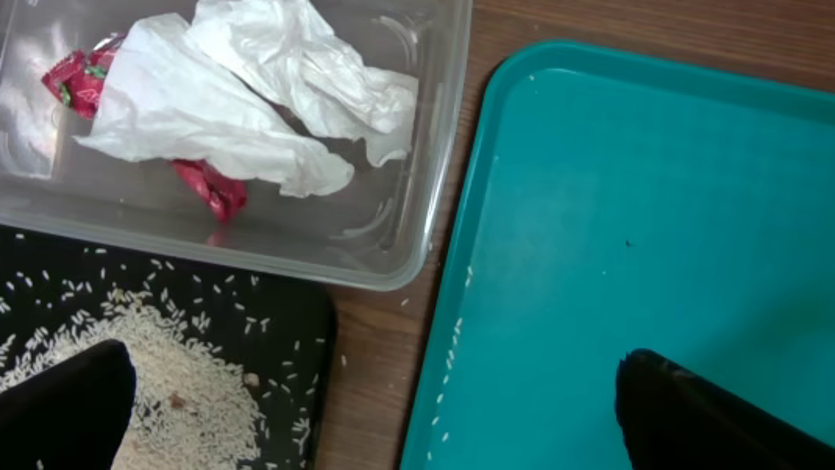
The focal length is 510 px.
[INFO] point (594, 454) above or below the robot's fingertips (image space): Below
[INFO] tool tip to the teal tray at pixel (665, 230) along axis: 210 mm
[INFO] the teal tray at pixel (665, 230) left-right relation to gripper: Right
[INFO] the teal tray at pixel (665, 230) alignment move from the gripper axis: Right: 185 mm and down: 93 mm
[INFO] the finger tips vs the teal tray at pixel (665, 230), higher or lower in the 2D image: Lower
